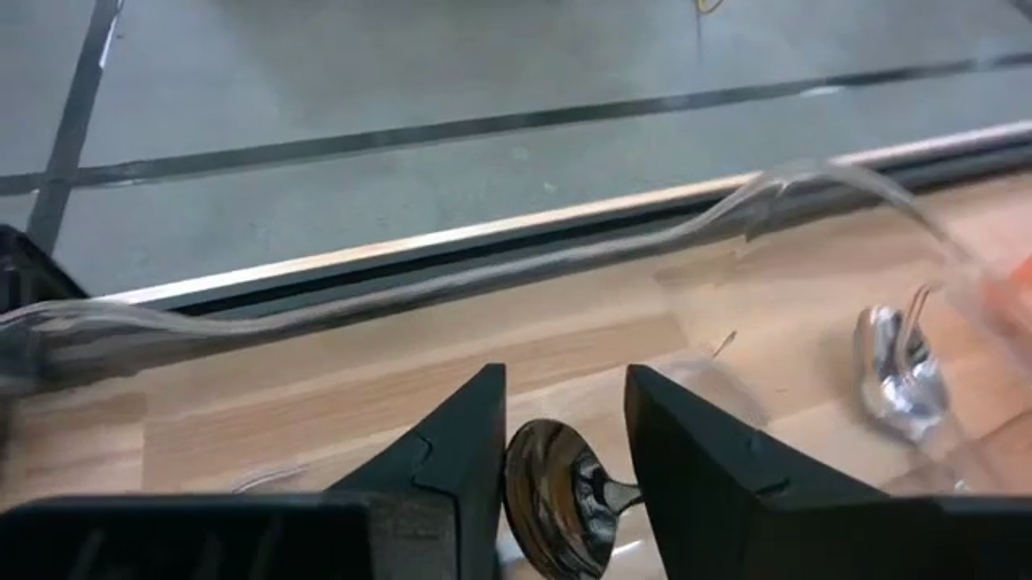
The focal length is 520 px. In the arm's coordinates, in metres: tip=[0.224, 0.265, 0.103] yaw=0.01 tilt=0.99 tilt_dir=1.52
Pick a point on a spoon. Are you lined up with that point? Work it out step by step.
Spoon: at (555, 503)
Going straight down, the gripper lands at: (521, 516)
Error right in the picture ≈ -0.003 m
Error up in the picture ≈ -0.022 m, ignoring height (the point only appears above the landing spot because of the viewpoint)
Picture right, in the arm's axes = (cos(yaw), sin(yaw)) = (cos(0.01), sin(0.01)) = (1.000, 0.010)
Picture up, in the arm's axes = (-sin(yaw), cos(yaw)) = (-0.010, 1.000)
Move = error right × picture right + error up × picture up = -0.003 × (1.000, 0.010) + (-0.022) × (-0.010, 1.000) = (-0.003, -0.022) m
New position = tip + move = (0.224, 0.265) + (-0.003, -0.022) = (0.221, 0.243) m
Distance to move = √((-0.003)² + (-0.022)²) = 0.022 m
Lined up (within 0.02 m)? 0.022 ≥ 0.02, so no
